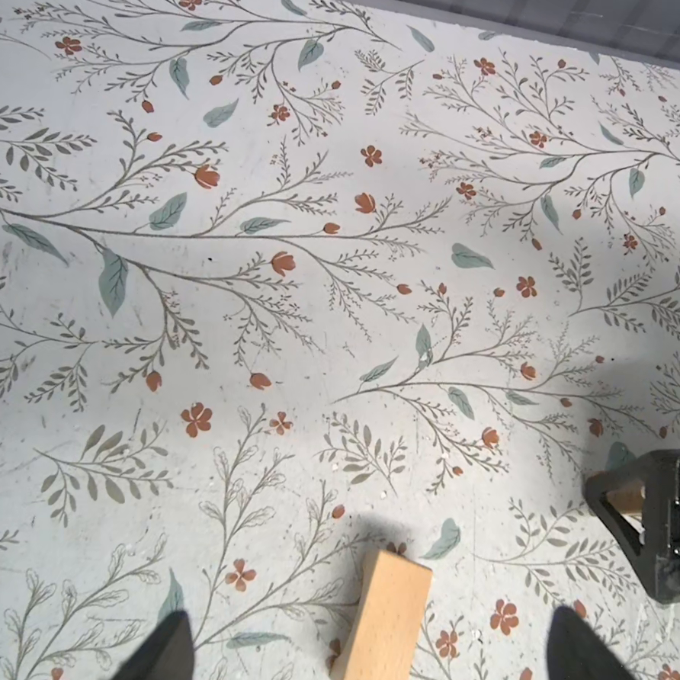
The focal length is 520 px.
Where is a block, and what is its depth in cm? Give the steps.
Pixel: (371, 670)
Edge pixels: (355, 620), (417, 639)
Span in the image = √((417 − 355)² + (639 − 620)²) = 65 px
True span ≈ 3.1 cm
Depth = focal length × true span / span in the image = 520 × 3.1 / 65 = 24.8 cm
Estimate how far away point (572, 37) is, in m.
0.510
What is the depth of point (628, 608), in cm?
30.4
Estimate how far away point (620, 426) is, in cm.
34.6
